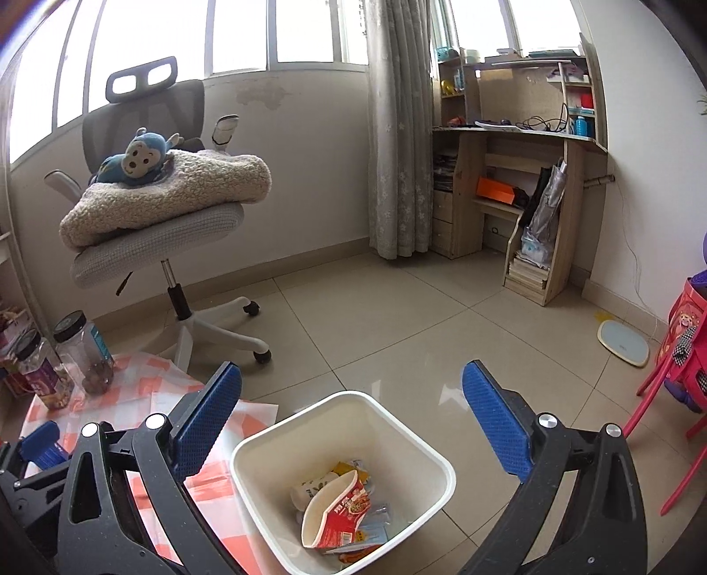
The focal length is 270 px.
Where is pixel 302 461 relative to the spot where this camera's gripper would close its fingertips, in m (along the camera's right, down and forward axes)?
(-0.082, 0.237, 0.236)

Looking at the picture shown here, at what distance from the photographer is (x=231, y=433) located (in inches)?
13.10

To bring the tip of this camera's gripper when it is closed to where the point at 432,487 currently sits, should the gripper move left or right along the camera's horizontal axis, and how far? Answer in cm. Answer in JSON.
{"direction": "right", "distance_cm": 10.3}

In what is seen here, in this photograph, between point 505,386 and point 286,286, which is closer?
point 505,386

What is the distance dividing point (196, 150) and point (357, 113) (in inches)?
35.73

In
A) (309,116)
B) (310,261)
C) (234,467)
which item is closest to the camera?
(234,467)

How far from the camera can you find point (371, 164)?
124.0 centimetres

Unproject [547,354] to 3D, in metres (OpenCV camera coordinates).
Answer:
(0.646, 0.218, 0.723)

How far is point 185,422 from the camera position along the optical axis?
0.065 metres

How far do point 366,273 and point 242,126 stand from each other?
0.942 m

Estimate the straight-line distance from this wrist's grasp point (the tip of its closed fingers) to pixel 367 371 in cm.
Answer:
67.6

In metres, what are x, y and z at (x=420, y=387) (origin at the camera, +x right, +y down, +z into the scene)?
(0.185, 0.271, 0.701)

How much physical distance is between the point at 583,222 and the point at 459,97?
102.2cm

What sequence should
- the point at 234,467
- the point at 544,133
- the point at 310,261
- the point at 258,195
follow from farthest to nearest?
the point at 310,261, the point at 544,133, the point at 258,195, the point at 234,467

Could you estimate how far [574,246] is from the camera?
0.972 m

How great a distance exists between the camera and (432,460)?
27.1cm

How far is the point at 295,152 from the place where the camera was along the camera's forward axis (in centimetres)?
119.7

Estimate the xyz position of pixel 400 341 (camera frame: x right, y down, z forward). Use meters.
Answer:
(0.153, 0.174, 0.881)

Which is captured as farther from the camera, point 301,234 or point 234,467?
point 301,234

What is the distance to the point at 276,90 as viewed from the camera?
1012mm

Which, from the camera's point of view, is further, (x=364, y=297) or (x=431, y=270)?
(x=431, y=270)

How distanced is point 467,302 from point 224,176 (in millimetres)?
971

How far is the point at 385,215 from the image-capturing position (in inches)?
50.03

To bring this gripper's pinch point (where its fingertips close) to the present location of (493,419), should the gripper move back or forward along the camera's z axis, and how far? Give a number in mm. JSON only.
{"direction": "back", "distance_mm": 51}

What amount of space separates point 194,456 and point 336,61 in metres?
1.597

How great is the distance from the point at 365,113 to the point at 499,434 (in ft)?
5.086

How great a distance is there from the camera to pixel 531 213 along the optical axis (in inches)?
36.34
